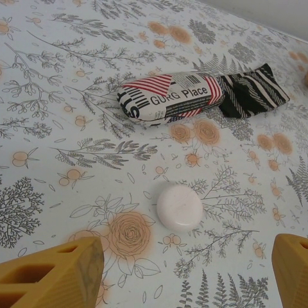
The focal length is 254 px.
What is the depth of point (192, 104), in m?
0.319
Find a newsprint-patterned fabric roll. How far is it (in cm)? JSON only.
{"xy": [169, 96], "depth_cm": 30.0}
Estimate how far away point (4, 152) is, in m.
0.223
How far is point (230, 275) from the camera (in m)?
0.265
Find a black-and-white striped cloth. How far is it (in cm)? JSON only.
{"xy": [253, 93], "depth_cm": 42.1}
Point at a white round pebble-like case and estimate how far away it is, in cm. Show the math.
Pixel: (179, 206)
Edge pixels: (156, 208), (203, 208)
Size in the image = 203 - 156 = 47 px
Physical size ≈ 5.0 cm
Distance from the camera = focal length * physical size / size in the image = 254 * 5.0 / 47 = 27.0 cm
